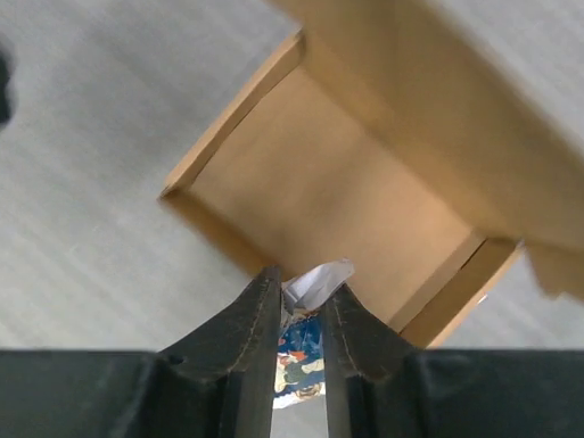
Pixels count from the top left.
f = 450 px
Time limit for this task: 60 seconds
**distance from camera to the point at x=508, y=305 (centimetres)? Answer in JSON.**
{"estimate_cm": 21.0}

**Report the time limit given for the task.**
60 seconds

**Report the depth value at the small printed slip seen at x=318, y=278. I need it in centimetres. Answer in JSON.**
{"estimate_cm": 12.9}

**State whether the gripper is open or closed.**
The gripper is mostly closed, with its fingers pinching a small packet or slip.

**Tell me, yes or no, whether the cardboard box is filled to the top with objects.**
No, it looks empty.

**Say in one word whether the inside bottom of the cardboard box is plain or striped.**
Plain

